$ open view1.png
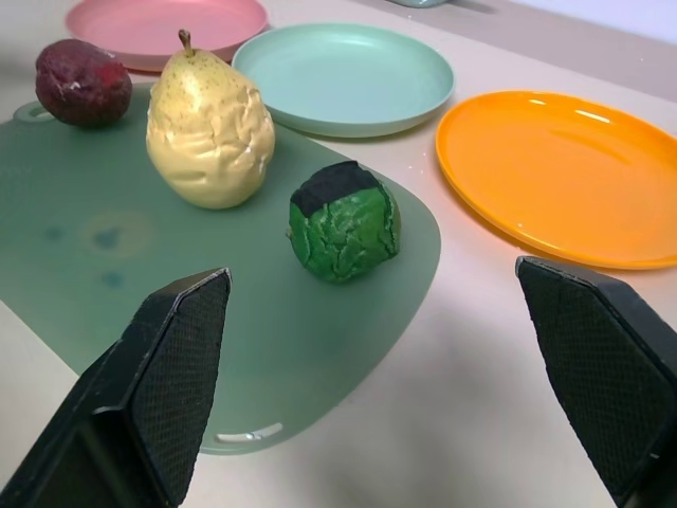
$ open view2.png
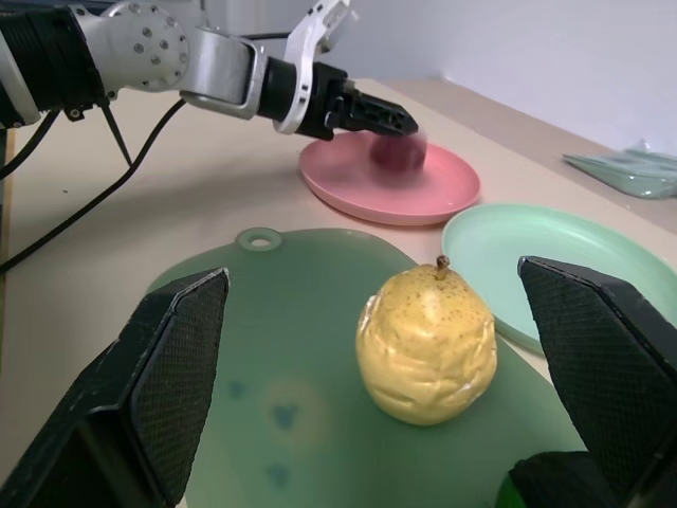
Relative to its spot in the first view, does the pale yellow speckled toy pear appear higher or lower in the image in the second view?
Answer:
Lower
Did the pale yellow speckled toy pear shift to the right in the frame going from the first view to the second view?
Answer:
Yes
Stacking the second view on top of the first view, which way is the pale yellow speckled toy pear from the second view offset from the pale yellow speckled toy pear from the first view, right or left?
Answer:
Right
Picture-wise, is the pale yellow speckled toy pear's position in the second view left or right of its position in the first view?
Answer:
Right
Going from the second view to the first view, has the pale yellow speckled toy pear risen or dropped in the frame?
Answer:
Risen
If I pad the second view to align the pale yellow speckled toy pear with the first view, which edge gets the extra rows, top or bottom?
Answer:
Bottom
